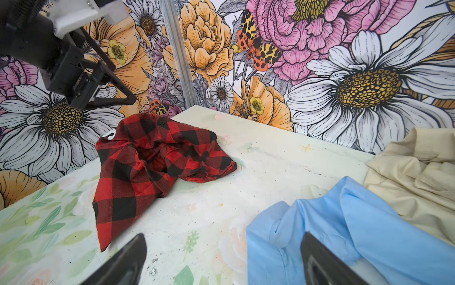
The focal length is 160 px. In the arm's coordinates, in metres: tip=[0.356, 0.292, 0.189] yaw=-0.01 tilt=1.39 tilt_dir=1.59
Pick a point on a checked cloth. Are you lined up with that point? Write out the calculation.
Checked cloth: pixel (157, 149)
Where the gripper would land if lowered straight down: below the picture
Offset right in the picture: about -0.181 m
Offset up in the picture: about 0.277 m
Picture right, in the arm's axes = (cos(yaw), sin(yaw)) = (cos(-0.01), sin(-0.01)) = (1.000, -0.010)
Picture up, in the arm's axes = (-sin(yaw), cos(yaw)) = (0.010, 1.000)
Move = offset right * picture right + offset up * picture up = -0.181 * (1.000, -0.010) + 0.277 * (0.010, 1.000) = (-0.178, 0.279) m
Target = tip + move = (0.356, 0.292) + (-0.178, 0.279) = (0.178, 0.571) m
Distance to move = sqrt((-0.178)^2 + 0.279^2) = 0.331 m
Lined up (within 0.02 m)? 0.331 >= 0.02, so no
